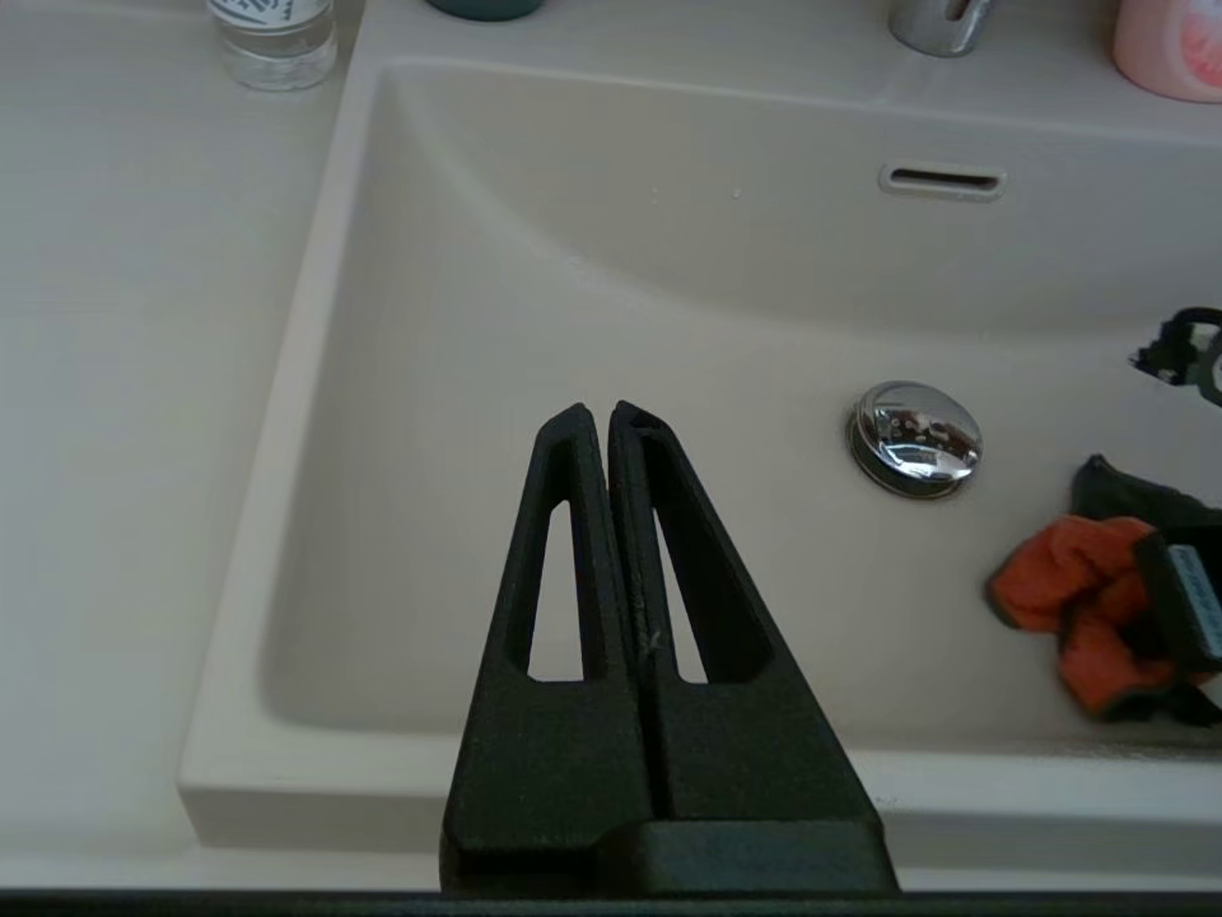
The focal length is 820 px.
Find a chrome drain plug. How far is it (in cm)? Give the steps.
Location: (915, 438)
Endpoints: (854, 403), (972, 477)
Size in pixels = sqrt((972 - 854)^2 + (477 - 403)^2) = 139 px
Real size ≈ 7.0 cm
Depth = focal length * real size / size in pixels = 820 * 7.0 / 139 = 41.3 cm
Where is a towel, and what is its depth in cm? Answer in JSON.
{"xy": [1068, 587], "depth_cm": 37.4}
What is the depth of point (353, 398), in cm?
29.9
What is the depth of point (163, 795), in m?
0.257
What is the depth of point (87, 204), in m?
0.392
